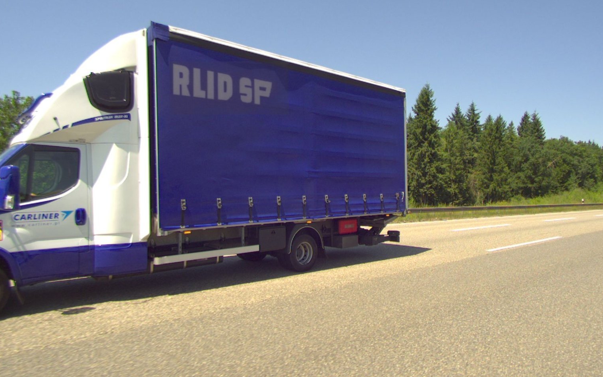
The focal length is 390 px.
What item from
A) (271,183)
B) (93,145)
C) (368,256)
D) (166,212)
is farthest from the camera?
(368,256)

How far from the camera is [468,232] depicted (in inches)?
639

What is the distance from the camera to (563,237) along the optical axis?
1401 centimetres

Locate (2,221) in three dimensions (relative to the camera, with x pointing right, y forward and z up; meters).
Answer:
(-3.64, 4.76, -0.39)

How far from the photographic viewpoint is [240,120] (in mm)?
6573

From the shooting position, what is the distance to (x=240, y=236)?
7556 mm

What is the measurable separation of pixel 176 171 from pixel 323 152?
300 cm

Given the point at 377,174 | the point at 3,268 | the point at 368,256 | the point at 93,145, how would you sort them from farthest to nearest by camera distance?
1. the point at 368,256
2. the point at 377,174
3. the point at 93,145
4. the point at 3,268

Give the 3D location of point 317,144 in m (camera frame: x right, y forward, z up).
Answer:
(0.31, 7.80, 0.83)

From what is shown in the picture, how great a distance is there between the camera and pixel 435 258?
940cm

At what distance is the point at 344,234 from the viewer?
370 inches

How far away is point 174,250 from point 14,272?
197cm

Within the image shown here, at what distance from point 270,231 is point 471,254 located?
18.2 ft

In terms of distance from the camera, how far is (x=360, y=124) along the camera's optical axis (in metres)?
8.64

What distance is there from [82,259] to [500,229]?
17.0 meters

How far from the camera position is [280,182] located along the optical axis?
7161 millimetres

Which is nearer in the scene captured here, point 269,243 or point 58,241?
point 58,241

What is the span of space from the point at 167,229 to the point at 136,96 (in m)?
1.92

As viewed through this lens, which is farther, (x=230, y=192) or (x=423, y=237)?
(x=423, y=237)

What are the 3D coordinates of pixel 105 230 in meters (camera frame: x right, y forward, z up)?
(-2.75, 5.51, -0.57)

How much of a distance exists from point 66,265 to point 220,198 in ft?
7.53

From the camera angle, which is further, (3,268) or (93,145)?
(93,145)

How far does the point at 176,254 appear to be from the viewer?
5.98 metres
